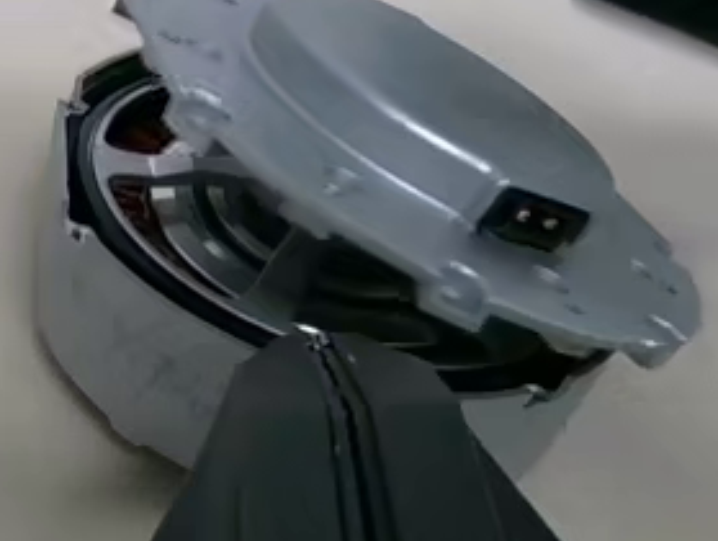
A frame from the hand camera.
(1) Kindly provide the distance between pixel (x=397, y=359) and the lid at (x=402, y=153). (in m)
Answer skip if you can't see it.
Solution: 0.044
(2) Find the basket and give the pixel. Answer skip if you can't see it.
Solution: skip
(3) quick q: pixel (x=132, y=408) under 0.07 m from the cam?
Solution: no
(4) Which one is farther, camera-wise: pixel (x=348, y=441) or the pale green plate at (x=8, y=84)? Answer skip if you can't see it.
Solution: skip
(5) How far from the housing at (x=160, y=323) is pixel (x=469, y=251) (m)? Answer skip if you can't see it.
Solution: 0.038
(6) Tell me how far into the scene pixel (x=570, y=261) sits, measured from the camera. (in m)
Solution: 0.132
